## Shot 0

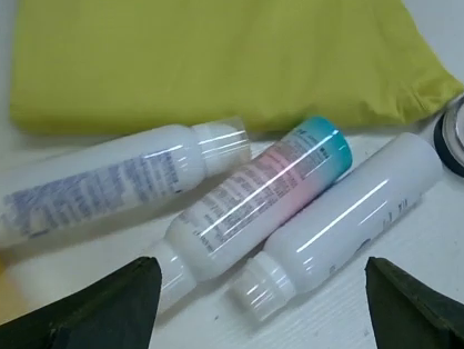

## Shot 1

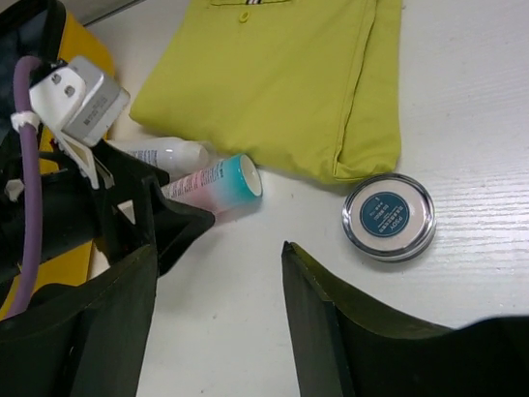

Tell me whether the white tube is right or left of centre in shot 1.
left

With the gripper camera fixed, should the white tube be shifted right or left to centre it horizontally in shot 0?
left

